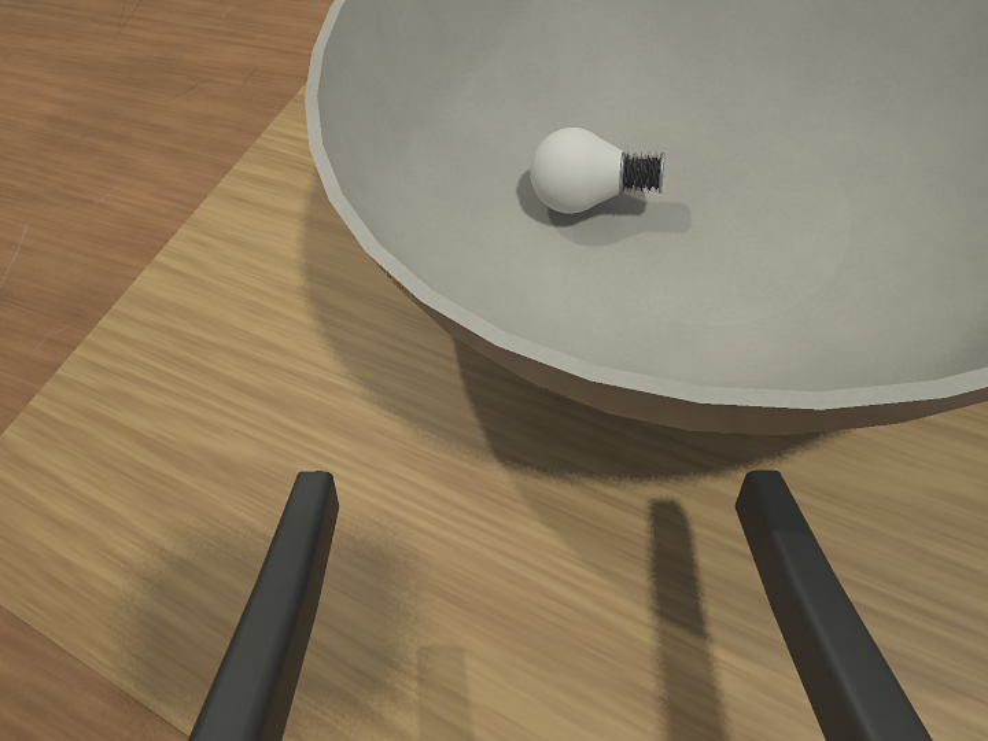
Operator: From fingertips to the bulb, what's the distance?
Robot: roughly 10.0 centimetres
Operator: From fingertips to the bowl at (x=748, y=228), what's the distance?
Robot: roughly 11.5 centimetres
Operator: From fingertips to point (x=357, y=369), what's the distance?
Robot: roughly 8.8 centimetres
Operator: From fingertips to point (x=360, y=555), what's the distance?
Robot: roughly 6.4 centimetres
